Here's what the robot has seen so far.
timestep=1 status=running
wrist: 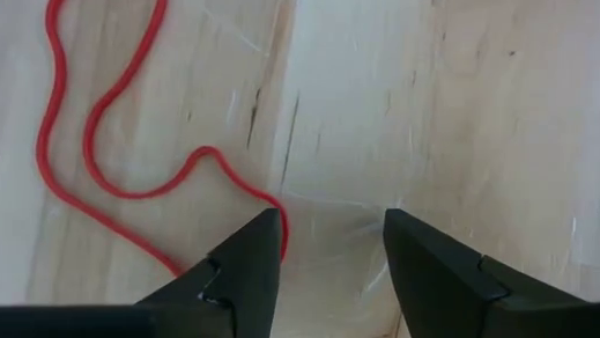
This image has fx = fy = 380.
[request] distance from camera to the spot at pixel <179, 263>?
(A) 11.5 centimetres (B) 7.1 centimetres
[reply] A
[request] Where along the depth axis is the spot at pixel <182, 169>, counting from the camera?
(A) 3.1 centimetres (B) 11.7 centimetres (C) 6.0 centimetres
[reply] B
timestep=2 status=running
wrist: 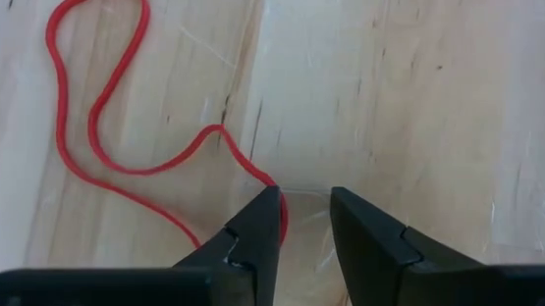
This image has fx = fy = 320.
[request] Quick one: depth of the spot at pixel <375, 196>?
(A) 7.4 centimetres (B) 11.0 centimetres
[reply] B
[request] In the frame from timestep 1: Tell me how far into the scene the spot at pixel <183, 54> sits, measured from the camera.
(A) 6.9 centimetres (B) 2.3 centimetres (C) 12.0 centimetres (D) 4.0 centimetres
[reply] C
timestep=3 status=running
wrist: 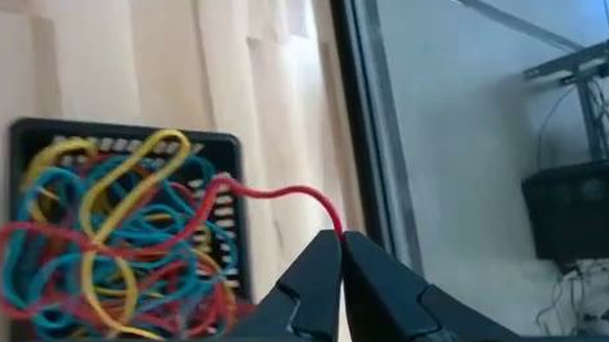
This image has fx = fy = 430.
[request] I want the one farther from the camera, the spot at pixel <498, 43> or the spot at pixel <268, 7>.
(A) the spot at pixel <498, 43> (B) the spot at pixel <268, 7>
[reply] A
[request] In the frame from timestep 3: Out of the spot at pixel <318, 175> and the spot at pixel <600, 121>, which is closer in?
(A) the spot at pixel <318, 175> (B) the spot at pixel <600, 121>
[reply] A
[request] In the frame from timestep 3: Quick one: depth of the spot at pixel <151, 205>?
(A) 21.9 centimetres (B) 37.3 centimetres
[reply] A
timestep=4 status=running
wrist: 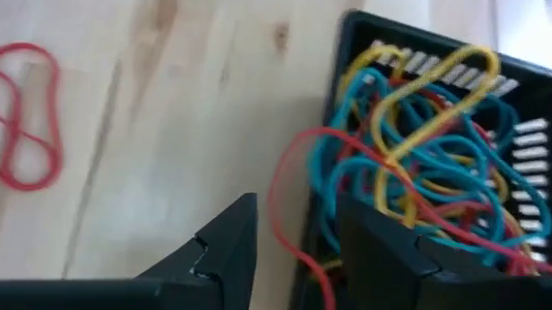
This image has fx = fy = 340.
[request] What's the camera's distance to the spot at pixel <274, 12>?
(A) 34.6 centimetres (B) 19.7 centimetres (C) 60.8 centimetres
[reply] B
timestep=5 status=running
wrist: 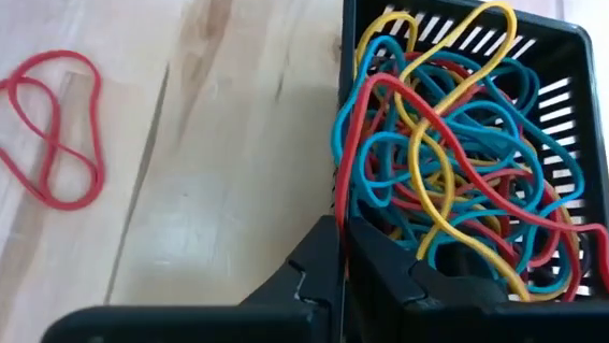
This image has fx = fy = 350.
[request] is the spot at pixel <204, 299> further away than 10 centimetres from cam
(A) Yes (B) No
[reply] A
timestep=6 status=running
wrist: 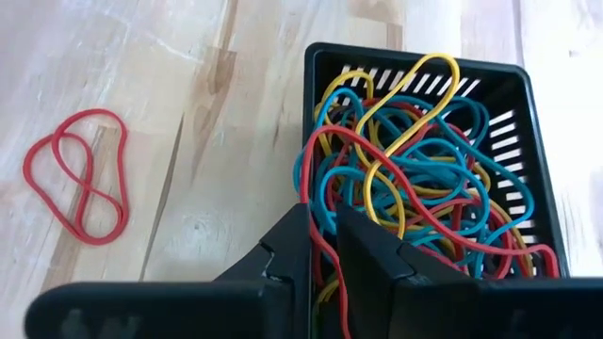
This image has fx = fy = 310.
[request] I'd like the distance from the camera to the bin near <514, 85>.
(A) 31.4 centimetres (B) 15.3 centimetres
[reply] B
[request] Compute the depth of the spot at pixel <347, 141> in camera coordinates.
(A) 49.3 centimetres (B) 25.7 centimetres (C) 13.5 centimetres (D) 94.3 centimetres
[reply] C
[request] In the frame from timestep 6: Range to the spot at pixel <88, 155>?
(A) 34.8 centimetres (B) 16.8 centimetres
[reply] B
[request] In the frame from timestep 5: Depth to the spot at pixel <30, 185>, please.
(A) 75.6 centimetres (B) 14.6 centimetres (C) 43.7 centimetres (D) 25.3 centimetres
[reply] B
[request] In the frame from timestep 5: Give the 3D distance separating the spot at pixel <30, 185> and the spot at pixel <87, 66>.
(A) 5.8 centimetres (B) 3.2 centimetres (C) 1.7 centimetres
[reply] A
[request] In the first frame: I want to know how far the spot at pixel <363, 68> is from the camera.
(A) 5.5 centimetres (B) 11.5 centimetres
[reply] B
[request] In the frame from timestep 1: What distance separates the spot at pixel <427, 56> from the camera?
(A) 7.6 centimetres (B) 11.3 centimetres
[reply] B
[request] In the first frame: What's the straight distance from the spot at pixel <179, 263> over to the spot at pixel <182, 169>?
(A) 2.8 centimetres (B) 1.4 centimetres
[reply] A
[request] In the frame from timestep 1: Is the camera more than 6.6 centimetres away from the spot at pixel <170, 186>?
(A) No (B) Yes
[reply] B
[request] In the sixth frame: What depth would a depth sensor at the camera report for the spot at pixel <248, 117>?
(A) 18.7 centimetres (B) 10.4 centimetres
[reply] A
